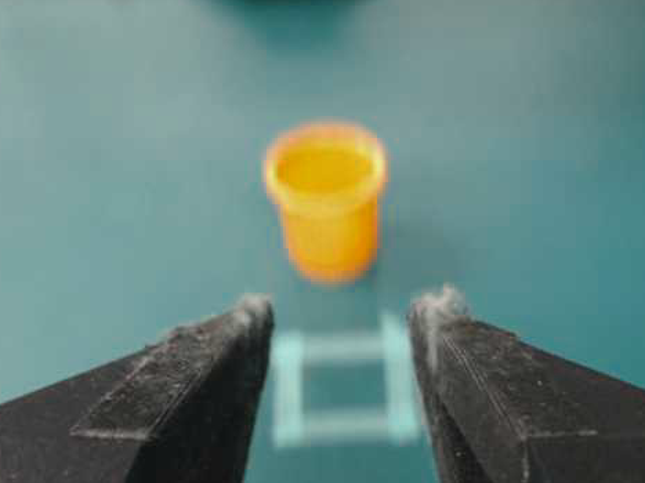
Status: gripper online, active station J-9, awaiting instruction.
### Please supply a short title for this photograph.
Gripper Facing an Orange Cup

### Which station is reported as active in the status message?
The active station is reported as J-9.

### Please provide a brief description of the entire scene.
An orange, cup-shaped object with a wide rim stands on a teal surface, near a square outline of pale strips. Two dark gripper fingers extend into the view from the lower corners, and part of a dark object is visible at the top edge. The image is somewhat blurred.

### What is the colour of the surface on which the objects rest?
The surface is teal.

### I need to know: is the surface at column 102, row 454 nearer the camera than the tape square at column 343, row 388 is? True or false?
True

